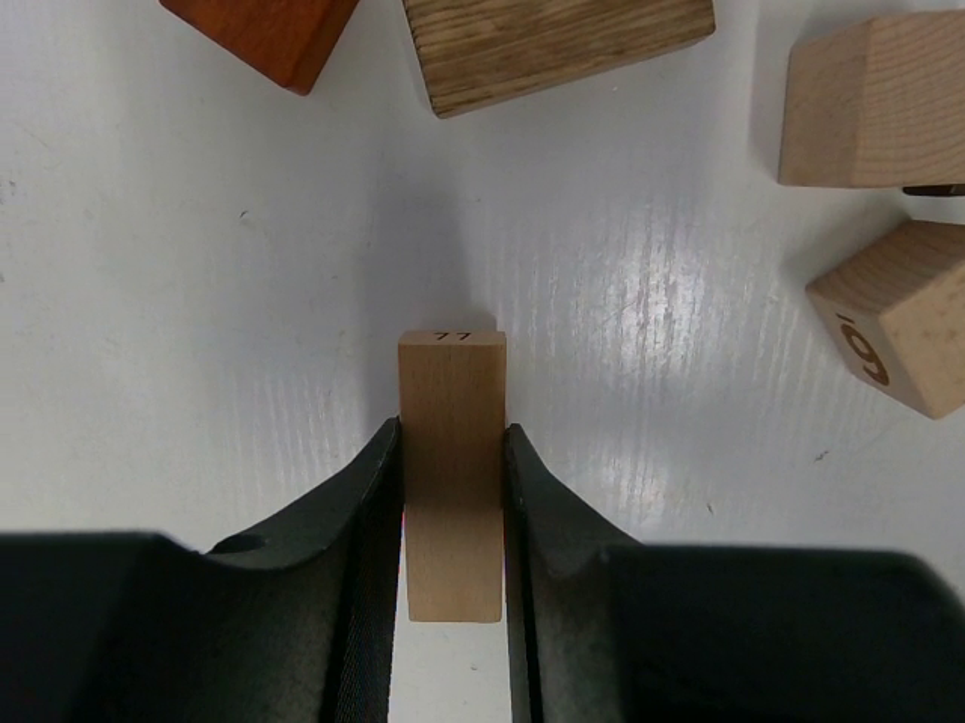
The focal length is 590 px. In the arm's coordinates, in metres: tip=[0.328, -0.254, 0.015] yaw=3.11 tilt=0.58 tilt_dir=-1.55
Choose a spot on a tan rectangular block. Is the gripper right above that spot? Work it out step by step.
Tan rectangular block: at (453, 377)
Going straight down, the gripper lands at: (456, 435)
Error right in the image ≈ 0.000 m
Error up in the image ≈ 0.018 m
Image right, in the arm's axes = (cos(yaw), sin(yaw)) = (cos(3.11), sin(3.11)) = (-1.000, 0.032)
Image up, in the arm's axes = (-sin(yaw), cos(yaw)) = (-0.032, -1.000)
Move = error right × image right + error up × image up = 0.000 × (-1.000, 0.032) + 0.018 × (-0.032, -1.000) = (-0.001, -0.018) m
Goal = tip + move = (0.328, -0.254) + (-0.001, -0.018) = (0.327, -0.272) m
Length of the move = √((-0.001)² + (-0.018)²) = 0.018 m
Lined up (within 0.02 m)? 0.018 < 0.02, so yes
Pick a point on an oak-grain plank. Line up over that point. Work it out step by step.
Oak-grain plank: at (558, 45)
Going straight down, the gripper lands at: (456, 435)
Error right in the image ≈ 0.021 m
Error up in the image ≈ 0.088 m
Image right, in the arm's axes = (cos(yaw), sin(yaw)) = (cos(3.11), sin(3.11)) = (-1.000, 0.032)
Image up, in the arm's axes = (-sin(yaw), cos(yaw)) = (-0.032, -1.000)
Move = error right × image right + error up × image up = 0.021 × (-1.000, 0.032) + 0.088 × (-0.032, -1.000) = (-0.024, -0.087) m
Goal = tip + move = (0.328, -0.254) + (-0.024, -0.087) = (0.304, -0.341) m
Length of the move = √((-0.024)² + (-0.087)²) = 0.090 m
Lined up before moving (within 0.02 m)? 0.090 ≥ 0.02, so no
